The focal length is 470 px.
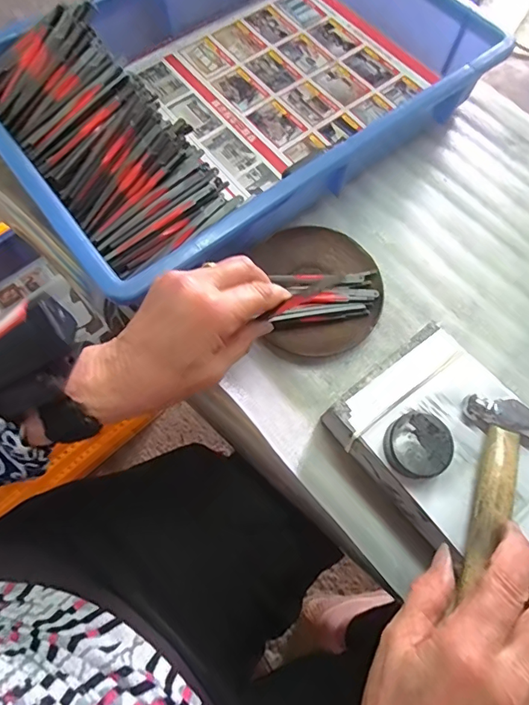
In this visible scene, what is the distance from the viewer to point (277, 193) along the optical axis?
0.340 meters

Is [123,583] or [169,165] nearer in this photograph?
[169,165]

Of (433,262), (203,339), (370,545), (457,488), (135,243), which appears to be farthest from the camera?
(433,262)

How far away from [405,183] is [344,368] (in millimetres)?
193

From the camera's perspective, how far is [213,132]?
44.9 cm

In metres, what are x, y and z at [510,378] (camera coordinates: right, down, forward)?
(0.200, 0.019, 0.382)

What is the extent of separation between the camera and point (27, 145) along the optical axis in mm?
367

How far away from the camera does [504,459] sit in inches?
11.41

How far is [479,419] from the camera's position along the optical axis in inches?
11.95

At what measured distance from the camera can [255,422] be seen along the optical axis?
35.2 cm

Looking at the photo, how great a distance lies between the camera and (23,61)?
14.49 inches

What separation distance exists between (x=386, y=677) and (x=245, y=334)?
0.633ft

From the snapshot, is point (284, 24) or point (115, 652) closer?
point (115, 652)

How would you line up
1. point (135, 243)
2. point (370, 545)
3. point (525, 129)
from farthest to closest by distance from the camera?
point (525, 129), point (135, 243), point (370, 545)

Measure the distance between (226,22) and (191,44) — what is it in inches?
1.95

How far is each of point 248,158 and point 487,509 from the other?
35.0 cm

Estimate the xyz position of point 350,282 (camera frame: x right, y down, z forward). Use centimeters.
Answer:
(7.2, -6.0, 38.5)

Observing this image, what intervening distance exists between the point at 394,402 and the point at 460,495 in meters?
0.067

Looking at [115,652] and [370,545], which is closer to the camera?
[115,652]

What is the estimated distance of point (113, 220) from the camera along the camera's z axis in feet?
1.216

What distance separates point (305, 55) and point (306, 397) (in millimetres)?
375

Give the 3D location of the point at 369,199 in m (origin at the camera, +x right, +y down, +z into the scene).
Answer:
(0.099, -0.144, 0.423)

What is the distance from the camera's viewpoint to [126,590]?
0.404m
